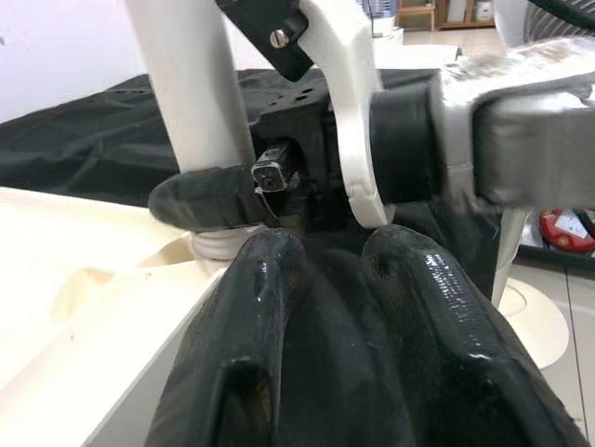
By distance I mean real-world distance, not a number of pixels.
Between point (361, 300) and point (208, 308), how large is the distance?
0.430 feet

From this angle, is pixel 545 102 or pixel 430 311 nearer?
pixel 430 311

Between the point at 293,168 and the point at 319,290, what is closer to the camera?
the point at 293,168

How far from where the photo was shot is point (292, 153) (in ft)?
0.445

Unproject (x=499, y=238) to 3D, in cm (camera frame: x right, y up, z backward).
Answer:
(13.3, -0.9, -25.0)

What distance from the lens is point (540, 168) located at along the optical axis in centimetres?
11.2

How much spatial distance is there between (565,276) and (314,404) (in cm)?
98.8

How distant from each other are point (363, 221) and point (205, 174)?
0.064 meters

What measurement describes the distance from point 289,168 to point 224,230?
43 mm

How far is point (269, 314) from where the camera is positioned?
0.210 ft

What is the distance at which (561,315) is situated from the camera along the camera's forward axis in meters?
0.832

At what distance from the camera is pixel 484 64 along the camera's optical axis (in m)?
0.125

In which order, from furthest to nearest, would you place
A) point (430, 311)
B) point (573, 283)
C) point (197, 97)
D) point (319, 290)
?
point (573, 283) → point (319, 290) → point (197, 97) → point (430, 311)

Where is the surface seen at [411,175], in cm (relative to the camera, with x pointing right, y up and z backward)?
(3.8, 1.7, -12.7)

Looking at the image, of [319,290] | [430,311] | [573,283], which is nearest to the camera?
[430,311]

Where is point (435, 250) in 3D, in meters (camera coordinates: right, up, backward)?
(0.027, -0.005, -0.076)

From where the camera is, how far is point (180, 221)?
158mm

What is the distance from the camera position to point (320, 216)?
0.148 metres

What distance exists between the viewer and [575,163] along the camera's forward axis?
10.7cm

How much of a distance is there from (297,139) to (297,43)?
0.031 meters

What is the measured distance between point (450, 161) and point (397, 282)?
64mm

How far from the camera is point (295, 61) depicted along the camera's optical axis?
0.125m

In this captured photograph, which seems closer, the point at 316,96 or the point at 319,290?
the point at 316,96
